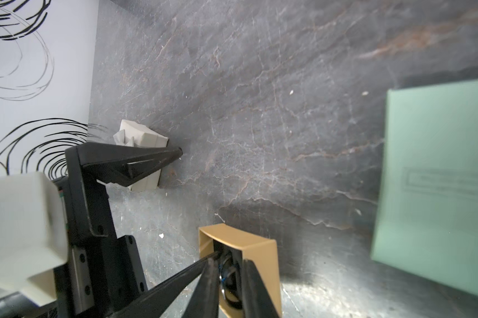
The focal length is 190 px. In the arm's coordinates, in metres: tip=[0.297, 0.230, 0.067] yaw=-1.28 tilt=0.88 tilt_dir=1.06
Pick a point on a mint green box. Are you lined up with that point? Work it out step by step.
Mint green box: at (437, 234)
Spot straight below the gripper: (282, 244)
Error right in the image: about 0.079 m
Error up in the image: about 0.021 m
Image right, in the arm's axes = (cos(yaw), sin(yaw)) = (cos(-1.28), sin(-1.28)) = (0.287, -0.958)
Image up, in the arm's axes = (-sin(yaw), cos(yaw)) = (0.958, 0.287)
Move = error right * image right + error up * image up = 0.079 * (0.287, -0.958) + 0.021 * (0.958, 0.287) = (0.043, -0.070) m
New position = tip + move = (0.297, 0.230) + (0.043, -0.070) = (0.340, 0.160) m
Length of the move = sqrt(0.043^2 + (-0.070)^2) = 0.082 m
Lined up (within 0.02 m)? 0.082 >= 0.02, so no
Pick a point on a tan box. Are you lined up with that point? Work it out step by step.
Tan box: at (258, 248)
Spot straight below the gripper: (282, 244)
Error right in the image: about 0.005 m (as if seen from straight overhead; perspective puts the point's pixel left of the landing spot)
Error up in the image: about 0.007 m (as if seen from straight overhead; perspective puts the point's pixel below the landing spot)
Image right, in the arm's axes = (cos(yaw), sin(yaw)) = (cos(-1.28), sin(-1.28)) = (0.287, -0.958)
Image up, in the arm's axes = (-sin(yaw), cos(yaw)) = (0.958, 0.287)
Move = error right * image right + error up * image up = 0.005 * (0.287, -0.958) + 0.007 * (0.958, 0.287) = (0.008, -0.003) m
New position = tip + move = (0.297, 0.230) + (0.008, -0.003) = (0.305, 0.227) m
Length of the move = sqrt(0.008^2 + (-0.003)^2) = 0.009 m
Lined up (within 0.02 m)? 0.009 < 0.02, so yes
